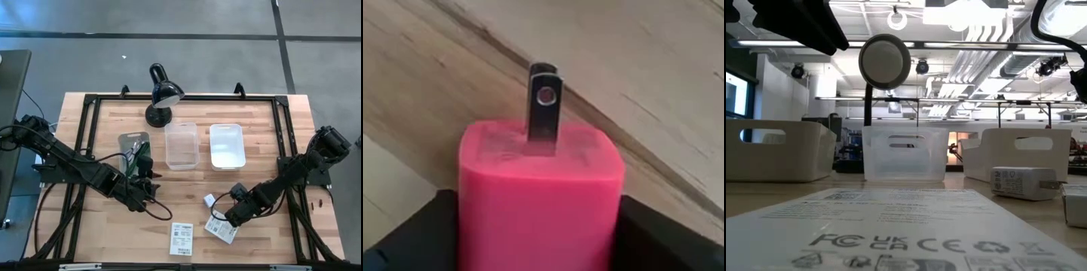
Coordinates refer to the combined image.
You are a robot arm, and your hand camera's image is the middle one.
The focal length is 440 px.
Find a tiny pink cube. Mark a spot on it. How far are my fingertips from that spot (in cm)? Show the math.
Where the fingertips would meet: at (538, 204), depth ≈ 10.9 cm
Tiny pink cube: at (536, 230), depth ≈ 8.2 cm
Forward = object depth - fingertip depth = 8.2 - 10.9 = -2.7 cm
Right of the fingertips ≈ -0.3 cm
Down from the fingertips ≈ 0.0 cm
Distance = √(forward² + right² + down²) = √((-2.7)² + (-0.3)² + 0.0²) = 2.7 cm
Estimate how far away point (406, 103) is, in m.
0.11
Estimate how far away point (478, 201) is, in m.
0.08
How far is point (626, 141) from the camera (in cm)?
10.7
